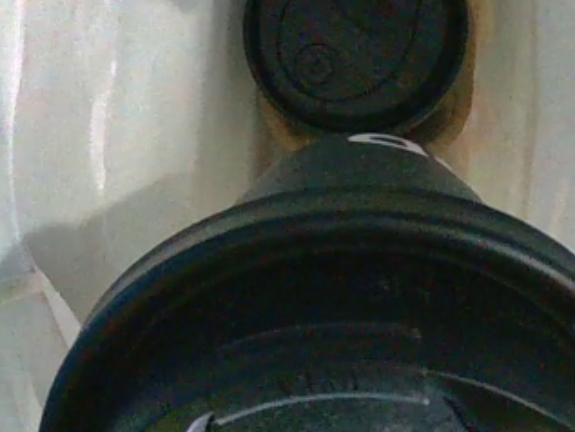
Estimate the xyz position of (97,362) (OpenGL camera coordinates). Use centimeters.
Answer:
(-2.3, -1.8, -8.8)

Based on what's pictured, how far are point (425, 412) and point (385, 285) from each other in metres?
0.016

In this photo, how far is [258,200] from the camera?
0.087 m

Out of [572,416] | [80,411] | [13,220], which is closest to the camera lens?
[572,416]

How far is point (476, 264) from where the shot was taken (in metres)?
0.081

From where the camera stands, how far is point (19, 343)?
0.154m

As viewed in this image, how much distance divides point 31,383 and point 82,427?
70 millimetres

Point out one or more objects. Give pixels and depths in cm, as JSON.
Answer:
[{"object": "takeout coffee", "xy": [350, 405], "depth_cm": 7.0}]

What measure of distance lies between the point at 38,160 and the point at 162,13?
0.075 meters

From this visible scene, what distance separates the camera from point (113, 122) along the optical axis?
7.75 inches

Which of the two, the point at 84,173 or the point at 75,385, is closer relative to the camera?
the point at 75,385

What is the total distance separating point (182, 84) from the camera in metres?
0.236

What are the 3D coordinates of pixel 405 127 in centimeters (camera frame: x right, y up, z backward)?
(4.7, 3.4, -27.6)

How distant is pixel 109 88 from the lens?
0.193m

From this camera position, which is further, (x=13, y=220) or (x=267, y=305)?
(x=13, y=220)

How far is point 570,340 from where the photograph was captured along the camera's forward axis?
8.3 cm

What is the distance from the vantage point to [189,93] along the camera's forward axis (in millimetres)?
242

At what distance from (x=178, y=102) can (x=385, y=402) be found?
18.0 centimetres
